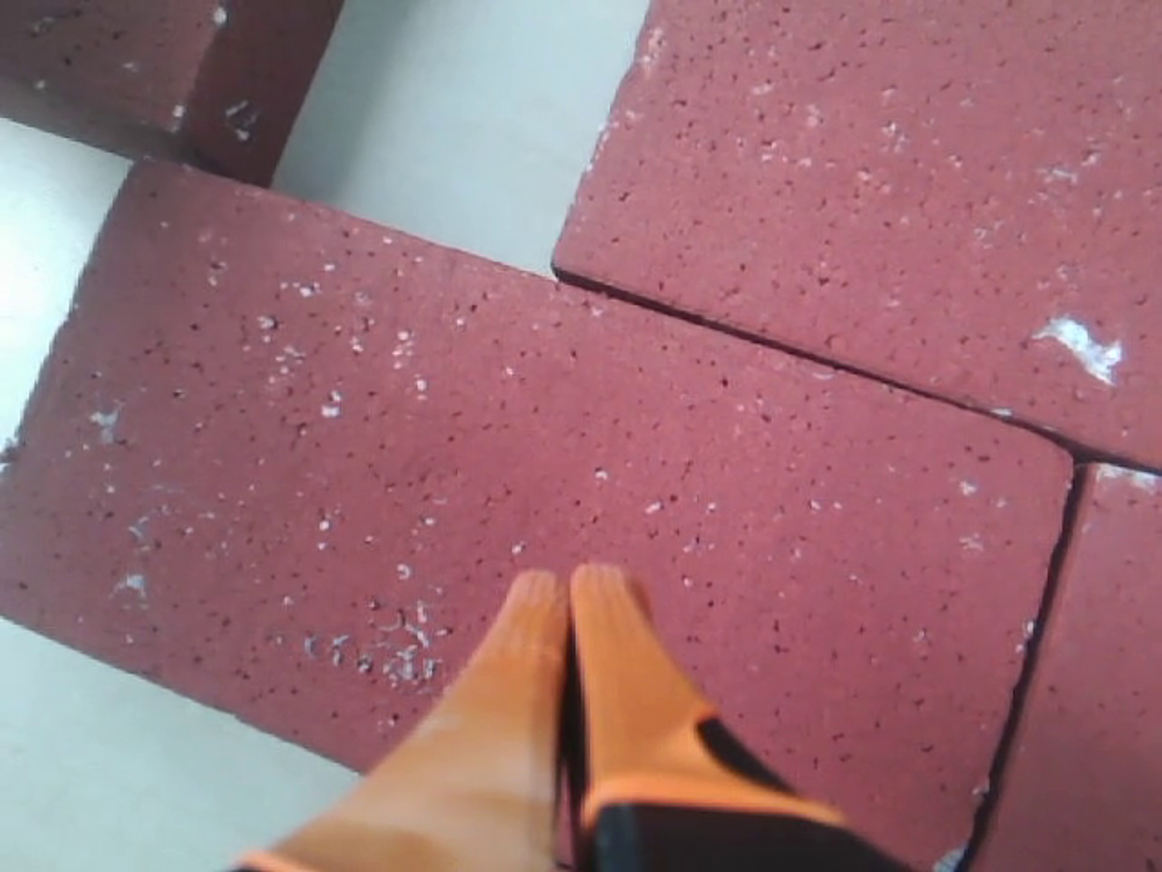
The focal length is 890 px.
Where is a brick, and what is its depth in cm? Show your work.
Position in the image: (914, 198)
Edges: (563, 232), (1148, 232)
Apparent span = 1148 − 563 = 585 px
Actual span ≈ 12.8 cm
Depth = focal length × actual span / apparent span = 890 × 12.8 / 585 = 19.5 cm
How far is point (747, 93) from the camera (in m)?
0.212
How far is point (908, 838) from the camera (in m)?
0.182
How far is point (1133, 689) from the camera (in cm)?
18.0
